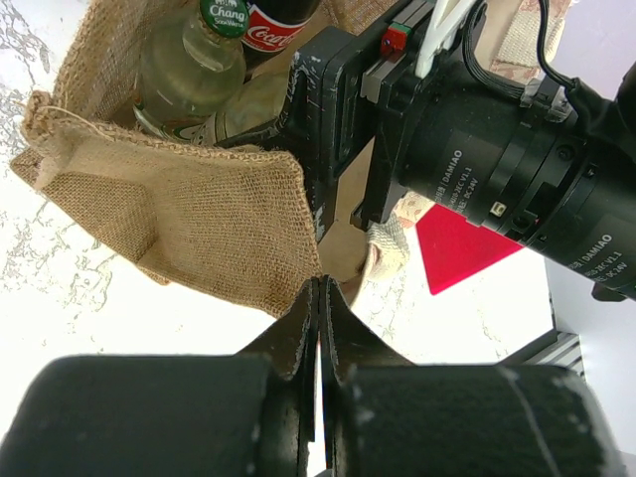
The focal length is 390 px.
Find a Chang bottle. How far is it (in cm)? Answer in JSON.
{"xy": [191, 72], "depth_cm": 23.0}
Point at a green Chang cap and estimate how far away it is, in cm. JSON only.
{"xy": [226, 17], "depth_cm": 20.1}
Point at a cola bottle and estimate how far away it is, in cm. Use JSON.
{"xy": [276, 20], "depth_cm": 24.2}
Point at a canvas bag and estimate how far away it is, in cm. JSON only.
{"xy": [213, 221], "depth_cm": 18.0}
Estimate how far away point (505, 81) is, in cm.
14.5
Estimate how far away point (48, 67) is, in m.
0.299
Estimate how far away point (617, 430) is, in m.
0.699
